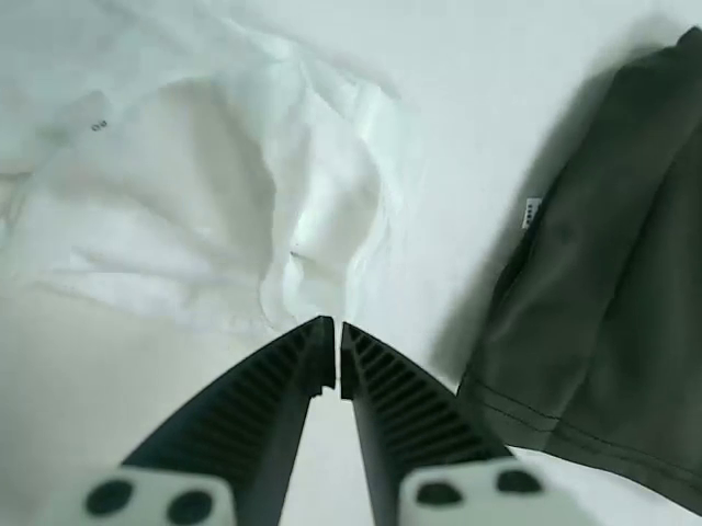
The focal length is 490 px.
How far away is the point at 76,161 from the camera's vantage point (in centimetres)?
18.0

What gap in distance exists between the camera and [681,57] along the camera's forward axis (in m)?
0.174

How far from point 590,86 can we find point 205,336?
0.183m

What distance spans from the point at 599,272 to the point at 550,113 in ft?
0.213

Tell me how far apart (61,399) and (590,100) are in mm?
246

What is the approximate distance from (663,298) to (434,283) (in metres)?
0.086

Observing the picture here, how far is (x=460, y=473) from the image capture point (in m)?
0.077

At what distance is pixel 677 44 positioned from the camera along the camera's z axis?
17.8 centimetres

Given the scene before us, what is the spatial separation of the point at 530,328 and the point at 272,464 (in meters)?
0.133

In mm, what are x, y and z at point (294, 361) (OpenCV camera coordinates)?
(-15, 22, 114)

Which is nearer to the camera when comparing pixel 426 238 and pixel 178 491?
pixel 178 491

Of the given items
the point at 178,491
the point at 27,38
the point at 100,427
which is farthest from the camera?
the point at 100,427

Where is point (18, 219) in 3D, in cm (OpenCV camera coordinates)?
(-12.6, -1.6, 18.2)

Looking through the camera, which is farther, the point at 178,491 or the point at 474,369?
the point at 474,369

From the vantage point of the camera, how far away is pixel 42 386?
204 millimetres

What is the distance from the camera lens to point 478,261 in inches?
8.09

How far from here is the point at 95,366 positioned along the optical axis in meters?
0.204

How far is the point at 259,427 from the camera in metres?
0.091

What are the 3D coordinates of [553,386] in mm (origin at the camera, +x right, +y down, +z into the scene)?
(76, 49, 197)

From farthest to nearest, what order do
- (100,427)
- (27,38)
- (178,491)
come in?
(100,427)
(27,38)
(178,491)

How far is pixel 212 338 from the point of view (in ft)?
0.671

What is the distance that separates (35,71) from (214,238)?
0.282ft
